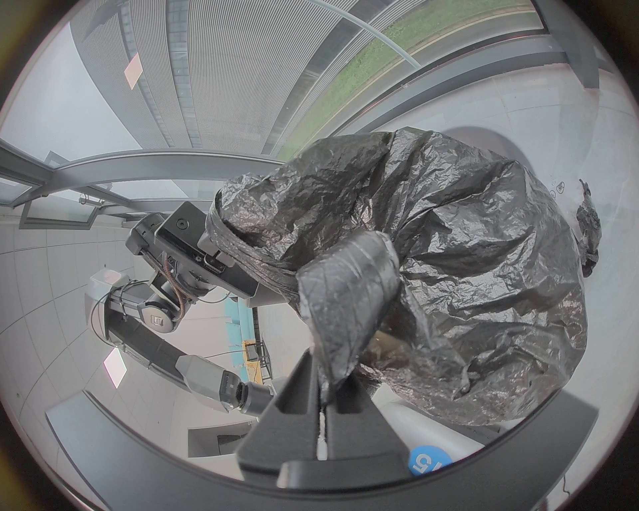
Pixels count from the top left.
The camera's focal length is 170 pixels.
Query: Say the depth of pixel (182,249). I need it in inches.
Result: Close to 5.1 in.
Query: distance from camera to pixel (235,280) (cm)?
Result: Estimated at 15.6 cm.
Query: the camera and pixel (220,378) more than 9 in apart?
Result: yes
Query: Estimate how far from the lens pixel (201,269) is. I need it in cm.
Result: Somewhere near 13.7 cm.
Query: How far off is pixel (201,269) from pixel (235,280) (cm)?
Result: About 3.4 cm, straight-line.
